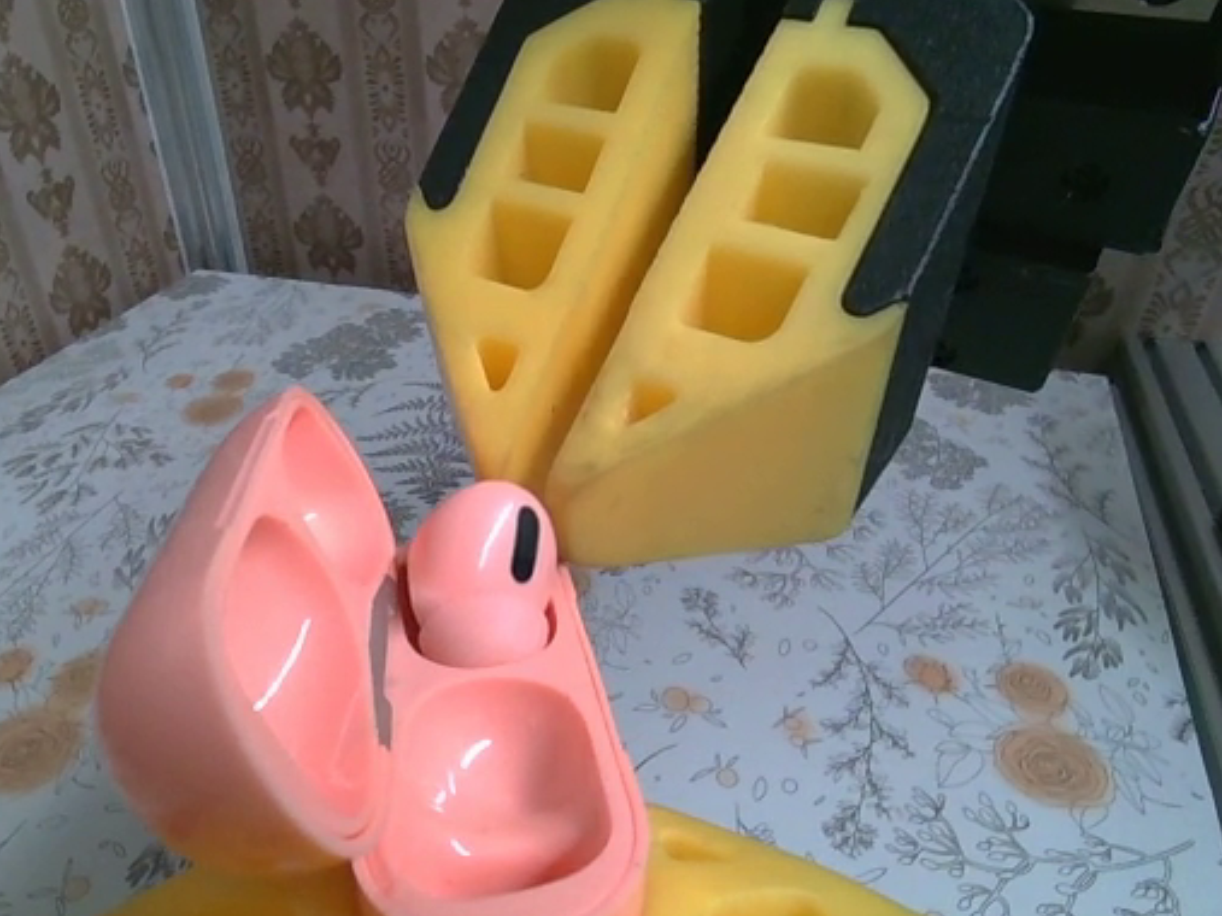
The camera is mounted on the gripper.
* **depth order the lid vs the coral-pink earbud - farther:** coral-pink earbud
* **required jaw opening for the coral-pink earbud (m):** 0.015
* **measured depth of the coral-pink charging case (m):** 0.066
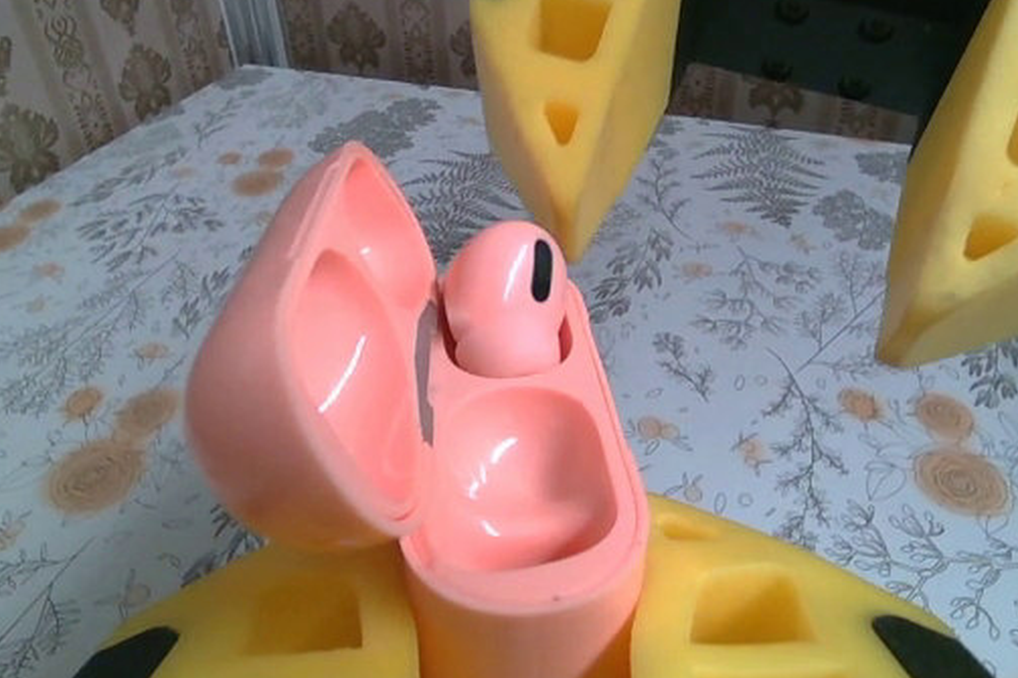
* **depth order the coral-pink earbud vs the coral-pink charging case - farther:** coral-pink earbud
* **measured depth of the lid (m):** 0.058
